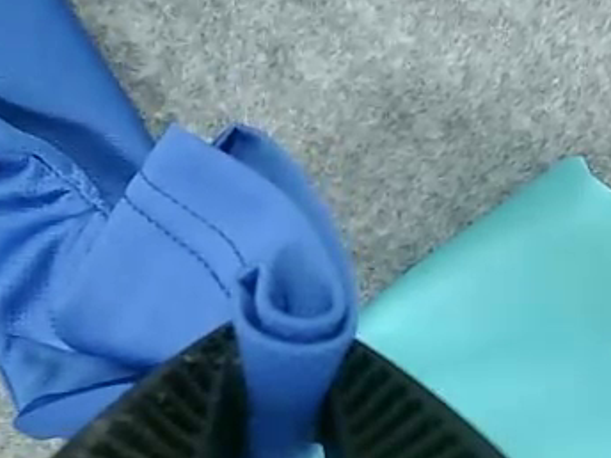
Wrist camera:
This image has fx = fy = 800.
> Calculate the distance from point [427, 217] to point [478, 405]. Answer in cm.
Roughly 5.9 cm.
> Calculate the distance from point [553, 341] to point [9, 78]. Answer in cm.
Roughly 16.2 cm.
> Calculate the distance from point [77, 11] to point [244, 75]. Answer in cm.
Roughly 4.4 cm.
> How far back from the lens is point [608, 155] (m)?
0.235 m or so.
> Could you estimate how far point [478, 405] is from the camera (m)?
It's about 0.239 m away.
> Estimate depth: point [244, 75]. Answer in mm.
Approximately 215 mm.
